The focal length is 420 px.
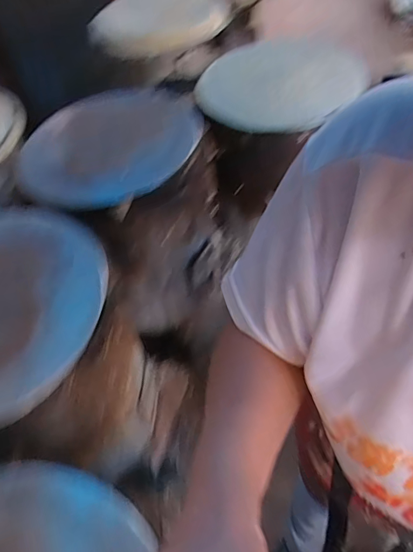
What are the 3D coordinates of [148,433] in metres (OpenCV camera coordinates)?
(-0.136, 0.369, 0.992)

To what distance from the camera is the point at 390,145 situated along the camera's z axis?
0.196m

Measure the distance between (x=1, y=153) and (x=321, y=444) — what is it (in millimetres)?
869

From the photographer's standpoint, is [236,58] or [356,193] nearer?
[356,193]

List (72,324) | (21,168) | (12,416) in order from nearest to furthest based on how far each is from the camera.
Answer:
(12,416)
(72,324)
(21,168)

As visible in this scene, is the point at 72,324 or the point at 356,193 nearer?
the point at 356,193

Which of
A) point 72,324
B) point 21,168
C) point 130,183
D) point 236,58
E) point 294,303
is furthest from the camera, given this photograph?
point 236,58

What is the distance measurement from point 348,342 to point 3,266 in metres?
0.572

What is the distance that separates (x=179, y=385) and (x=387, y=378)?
91.6 centimetres

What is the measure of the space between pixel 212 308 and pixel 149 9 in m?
0.961

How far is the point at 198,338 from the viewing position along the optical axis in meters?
1.317

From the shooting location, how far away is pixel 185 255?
98.5cm

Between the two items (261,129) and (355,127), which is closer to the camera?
(355,127)

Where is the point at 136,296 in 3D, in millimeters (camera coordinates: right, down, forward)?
(-160, 46, 962)

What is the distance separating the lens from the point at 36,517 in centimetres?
44.8

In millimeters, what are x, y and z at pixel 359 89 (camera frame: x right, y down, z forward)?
(344, -416, 946)

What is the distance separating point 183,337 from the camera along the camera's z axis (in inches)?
50.37

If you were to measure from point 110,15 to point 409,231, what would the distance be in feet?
4.543

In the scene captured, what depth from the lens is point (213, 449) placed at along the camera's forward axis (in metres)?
0.264

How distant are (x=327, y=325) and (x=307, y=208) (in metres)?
0.074

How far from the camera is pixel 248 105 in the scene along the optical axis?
3.091ft

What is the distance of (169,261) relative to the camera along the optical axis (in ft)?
3.154

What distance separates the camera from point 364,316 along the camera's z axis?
0.787ft
